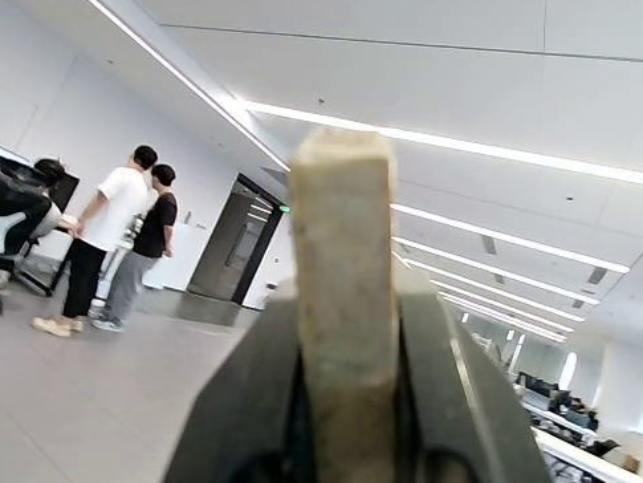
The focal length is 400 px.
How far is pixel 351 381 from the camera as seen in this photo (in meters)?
0.062

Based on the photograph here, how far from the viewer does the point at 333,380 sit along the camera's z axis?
2.44 inches

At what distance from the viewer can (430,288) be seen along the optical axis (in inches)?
2.98

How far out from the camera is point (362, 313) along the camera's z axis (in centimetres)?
6.1

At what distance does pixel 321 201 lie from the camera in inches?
2.38

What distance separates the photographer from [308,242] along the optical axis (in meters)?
0.061

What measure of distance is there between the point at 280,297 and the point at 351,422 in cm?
2.5

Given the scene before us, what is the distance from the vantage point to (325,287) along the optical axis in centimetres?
6.1

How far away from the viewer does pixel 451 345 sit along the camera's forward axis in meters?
0.062

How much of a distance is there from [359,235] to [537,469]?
1.48 inches

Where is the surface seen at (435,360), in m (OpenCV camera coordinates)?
(0.017, 0.018, 0.060)

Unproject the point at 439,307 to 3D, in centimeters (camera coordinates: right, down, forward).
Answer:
(2.1, 1.2, 7.0)

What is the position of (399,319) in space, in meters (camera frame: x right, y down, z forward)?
(0.013, 0.013, 0.068)

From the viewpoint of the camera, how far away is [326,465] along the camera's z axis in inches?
2.54
